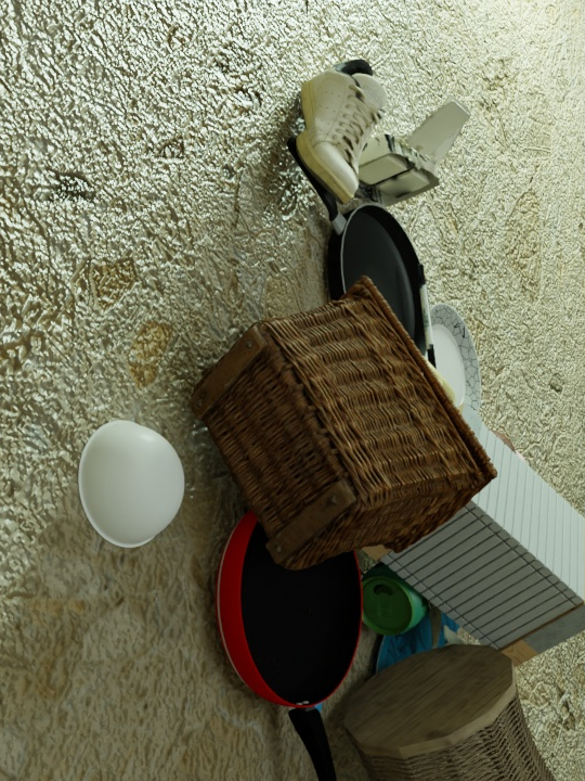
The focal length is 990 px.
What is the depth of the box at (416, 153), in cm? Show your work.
Opposite edges: (359, 168), (468, 119)
Physical size across the view ≈ 15.3 cm
Size in pixels = √((468 − 359)² + (168 − 119)²) = 120 px
Depth = focal length × physical size / size in pixels = 990 × 15.3 / 120 = 126.2 cm
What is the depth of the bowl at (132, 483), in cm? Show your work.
Opposite edges: (131, 421), (131, 548)
Physical size across the view ≈ 10.8 cm
Size in pixels = 548 − 421 = 127 px
Depth = focal length × physical size / size in pixels = 990 × 10.8 / 127 = 84.2 cm
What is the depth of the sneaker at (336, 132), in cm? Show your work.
Opposite edges: (364, 61), (324, 186)
Physical size across the view ≈ 15.2 cm
Size in pixels = √((364 − 324)² + (186 − 61)²) = 131 px
Depth = focal length × physical size / size in pixels = 990 × 15.2 / 131 = 114.9 cm
